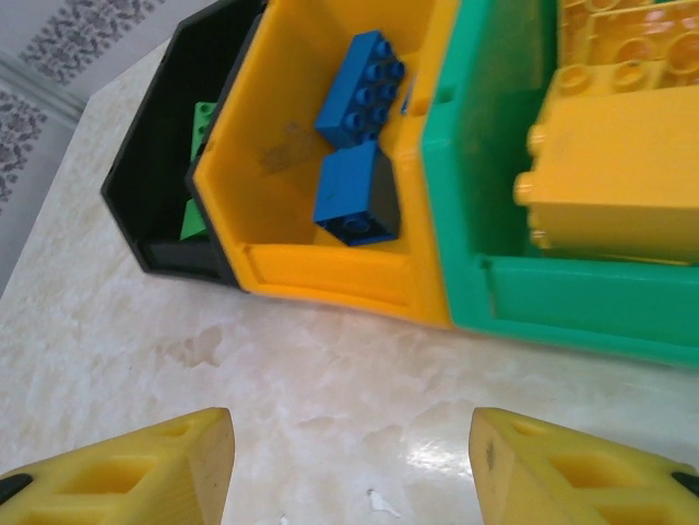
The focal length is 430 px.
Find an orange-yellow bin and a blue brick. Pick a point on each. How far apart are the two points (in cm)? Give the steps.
Orange-yellow bin: at (258, 172), depth ~ 21.8 cm
Blue brick: at (363, 93), depth ~ 23.2 cm
Offset across the image ~ 7.0 cm
Depth offset = 23.2 - 21.8 = 1.4 cm
Total distance = sqrt(offset across the image**2 + depth offset**2) = sqrt(7.0**2 + 1.4**2) = 7.1 cm
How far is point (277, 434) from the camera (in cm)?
22.1
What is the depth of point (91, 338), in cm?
39.1
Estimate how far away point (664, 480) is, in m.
0.061
